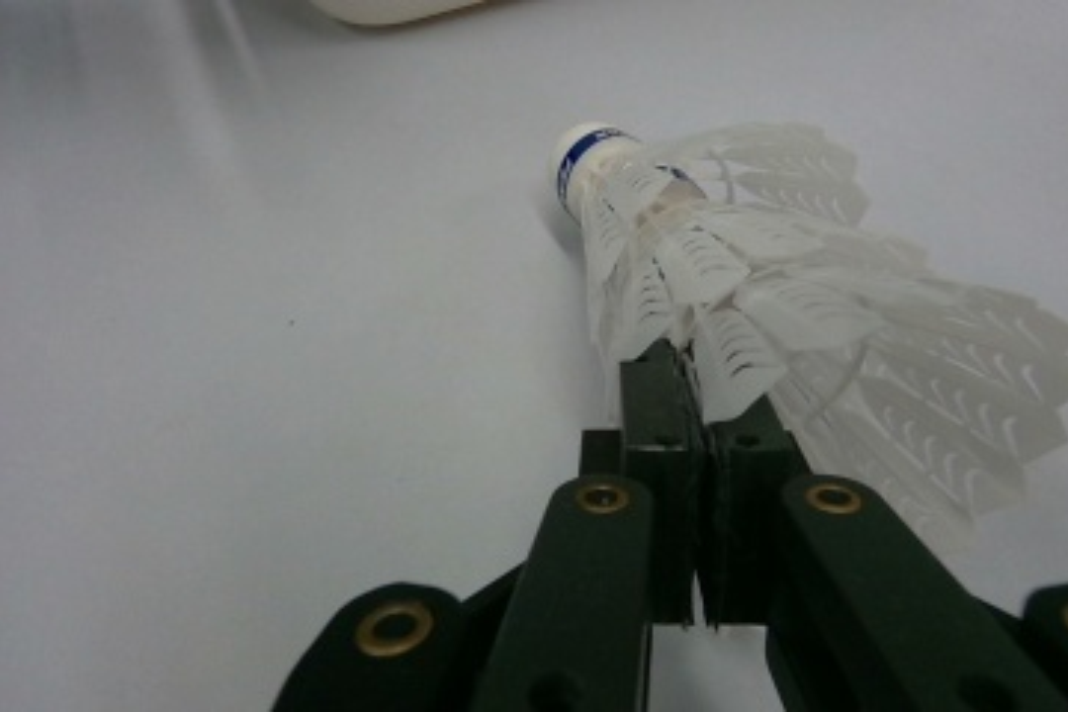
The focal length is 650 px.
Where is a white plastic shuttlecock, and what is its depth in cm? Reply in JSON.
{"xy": [915, 375], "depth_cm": 10.5}
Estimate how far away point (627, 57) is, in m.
0.227
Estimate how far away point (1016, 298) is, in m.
0.157
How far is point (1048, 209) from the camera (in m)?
0.178
